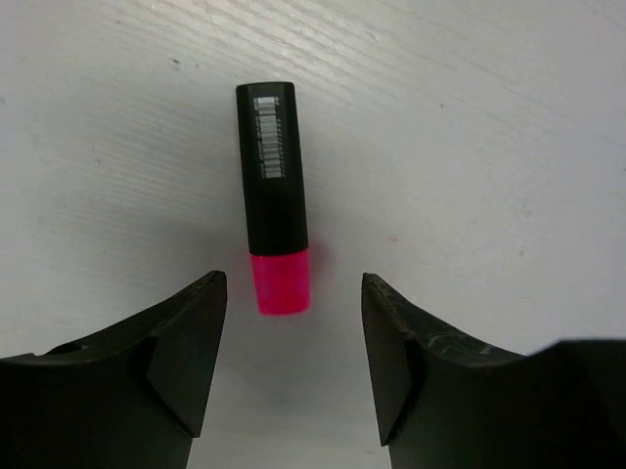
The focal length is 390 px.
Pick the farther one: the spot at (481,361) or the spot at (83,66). The spot at (83,66).
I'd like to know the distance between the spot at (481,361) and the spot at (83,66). 0.169 m.
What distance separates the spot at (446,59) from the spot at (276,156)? 0.088 m.
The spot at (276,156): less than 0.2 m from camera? Yes.
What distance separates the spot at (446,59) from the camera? 0.168 m.
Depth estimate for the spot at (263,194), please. 0.163 m.
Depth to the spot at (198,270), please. 0.186 m.
